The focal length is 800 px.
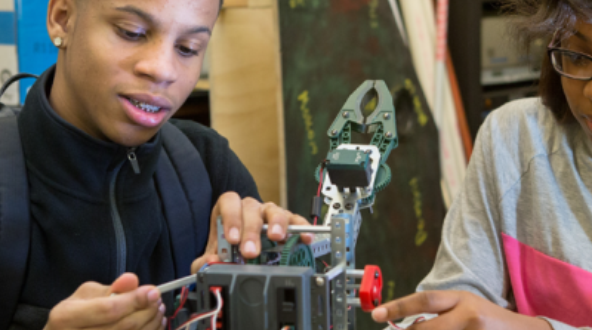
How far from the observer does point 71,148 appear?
1081 millimetres

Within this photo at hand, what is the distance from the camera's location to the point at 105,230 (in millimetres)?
1130

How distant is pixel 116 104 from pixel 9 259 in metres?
0.24

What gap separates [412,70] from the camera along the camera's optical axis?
2832mm

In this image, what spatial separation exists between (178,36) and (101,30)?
99 mm

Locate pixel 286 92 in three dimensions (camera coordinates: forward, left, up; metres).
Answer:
(2.43, 0.03, 0.22)

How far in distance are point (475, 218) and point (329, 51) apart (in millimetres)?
1292

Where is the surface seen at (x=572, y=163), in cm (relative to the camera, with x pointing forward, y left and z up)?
(134, -47, 0)

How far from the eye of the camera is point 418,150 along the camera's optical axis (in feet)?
9.29

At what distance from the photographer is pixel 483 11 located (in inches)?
116

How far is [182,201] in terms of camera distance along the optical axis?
124cm

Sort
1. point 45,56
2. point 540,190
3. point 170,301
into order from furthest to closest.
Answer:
point 45,56 > point 540,190 > point 170,301

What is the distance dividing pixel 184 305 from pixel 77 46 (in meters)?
0.40

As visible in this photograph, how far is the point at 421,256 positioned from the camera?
2849 millimetres

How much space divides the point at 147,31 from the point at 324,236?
0.36m

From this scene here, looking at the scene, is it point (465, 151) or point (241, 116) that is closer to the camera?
point (241, 116)

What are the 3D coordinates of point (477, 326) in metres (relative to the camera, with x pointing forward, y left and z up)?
(0.91, -0.21, -0.19)

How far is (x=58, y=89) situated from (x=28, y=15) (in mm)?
1367

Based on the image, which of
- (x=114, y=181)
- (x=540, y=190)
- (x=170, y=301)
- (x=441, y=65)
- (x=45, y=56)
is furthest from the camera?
(x=441, y=65)

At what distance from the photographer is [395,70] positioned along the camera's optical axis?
2788 mm

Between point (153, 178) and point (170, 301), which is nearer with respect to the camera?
point (170, 301)

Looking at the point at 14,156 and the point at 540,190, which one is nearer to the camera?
the point at 14,156

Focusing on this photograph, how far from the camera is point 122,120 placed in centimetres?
107
